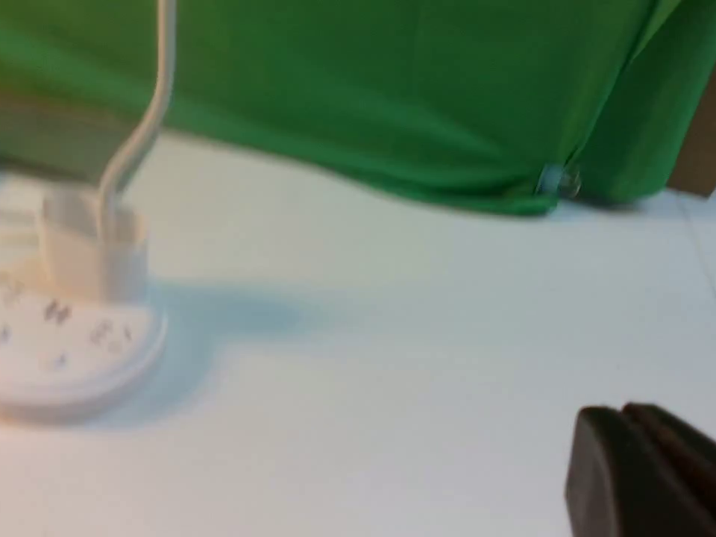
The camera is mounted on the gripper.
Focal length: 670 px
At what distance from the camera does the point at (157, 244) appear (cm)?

About 50.9 centimeters.

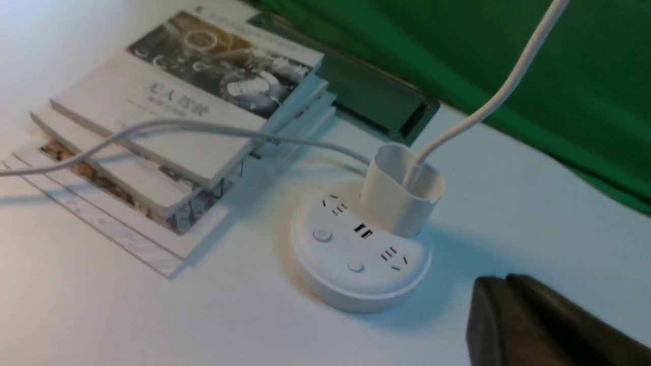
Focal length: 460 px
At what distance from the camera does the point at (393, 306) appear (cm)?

About 40.0 centimeters.

